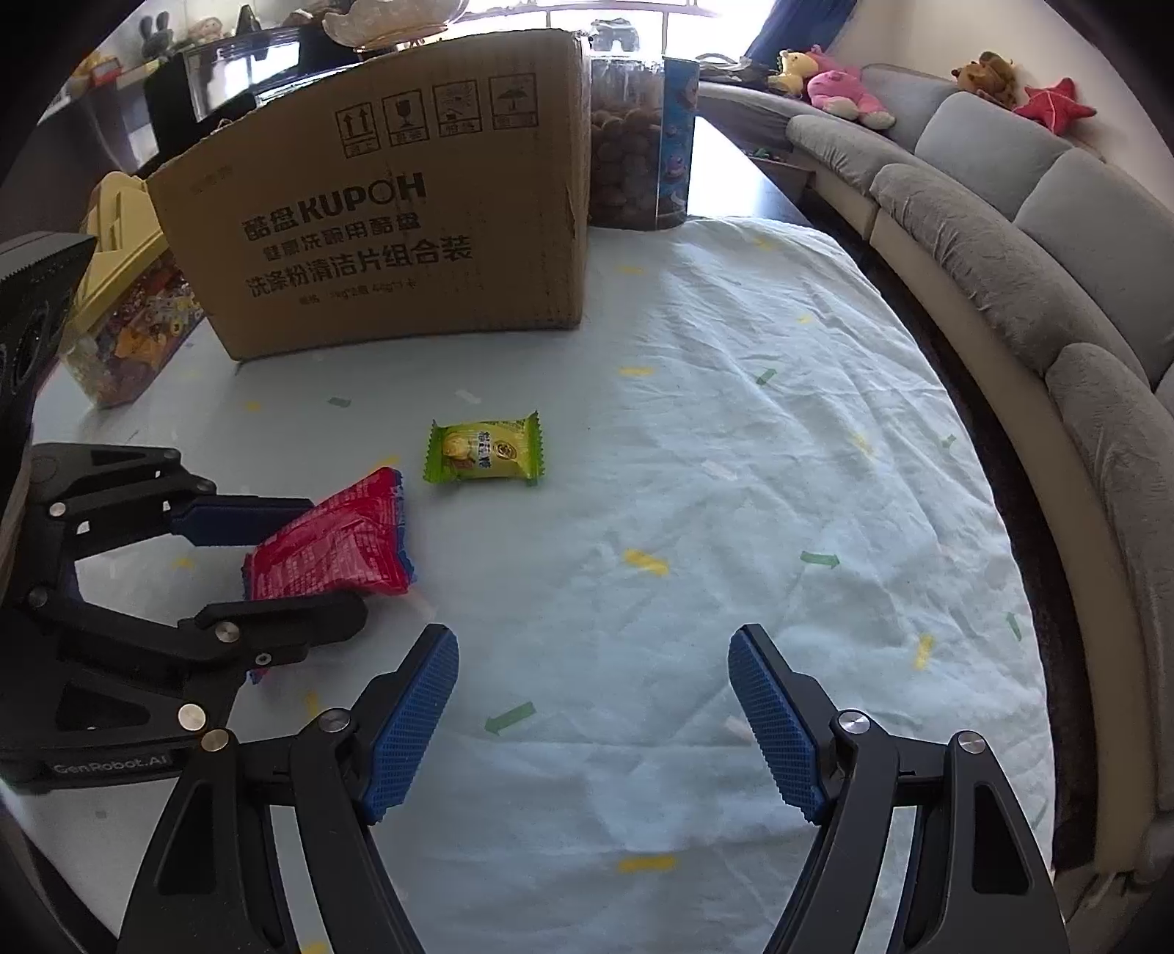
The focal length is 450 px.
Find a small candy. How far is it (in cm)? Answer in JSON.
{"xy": [483, 448], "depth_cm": 15.7}
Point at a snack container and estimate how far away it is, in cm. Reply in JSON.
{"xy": [637, 200], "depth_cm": 26.6}
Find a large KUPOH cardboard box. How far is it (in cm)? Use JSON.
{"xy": [409, 194], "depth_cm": 14.3}
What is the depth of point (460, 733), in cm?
11.7
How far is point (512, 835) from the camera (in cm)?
10.1
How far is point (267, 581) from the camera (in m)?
0.121
